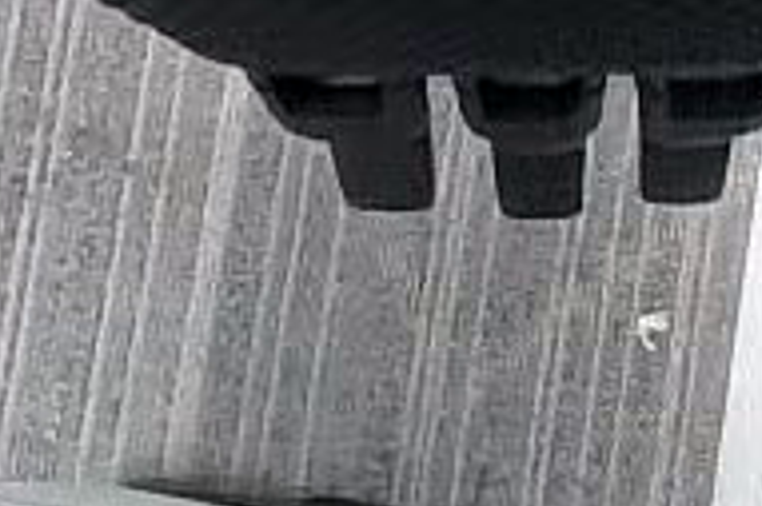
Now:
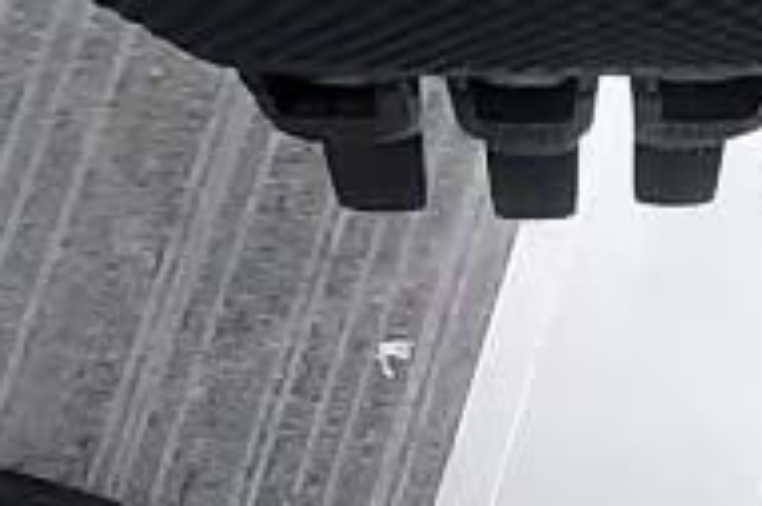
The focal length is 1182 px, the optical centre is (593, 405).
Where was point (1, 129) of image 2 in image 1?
[268, 185]
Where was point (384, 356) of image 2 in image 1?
[644, 331]
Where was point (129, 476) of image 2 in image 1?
[428, 484]
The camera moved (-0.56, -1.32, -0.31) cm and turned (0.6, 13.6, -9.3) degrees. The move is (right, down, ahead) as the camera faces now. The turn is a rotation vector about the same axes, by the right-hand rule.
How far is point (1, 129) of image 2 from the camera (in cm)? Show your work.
Same point in image 1: (268, 185)
Lens distortion: small
With the camera's turn undone = (268, 185) rotated by (-0.6, -13.6, 9.3) degrees = (-14, 98)
Parallax in y = 98 − 129 = -31 px
Pixels from centre = 98 − 405 = -307 px
Depth = (focal length × move down − pixels from centre × move ahead) ÷ parallax = (1182 × (-1.32) − (-307) × (-0.31)) ÷ (-31) = (-1560.24 − 95.17) ÷ (-31) = -1655.41 ÷ (-31) = 53.4 cm
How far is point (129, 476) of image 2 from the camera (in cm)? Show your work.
Same point in image 1: (428, 484)
Lens distortion: small
With the camera's turn undone = (428, 484) rotated by (-0.6, -13.6, 9.3) degrees = (115, 449)
Parallax in y = 449 − 476 = -27 px
Pixels from centre = 449 − 405 = 44 px
Depth = (focal length × move down − pixels from centre × move ahead) ÷ parallax = (1182 × (-1.32) − 44 × (-0.31)) ÷ (-27) = (-1560.24 − (-13.64)) ÷ (-27) = -1546.6 ÷ (-27) = 57.3 cm
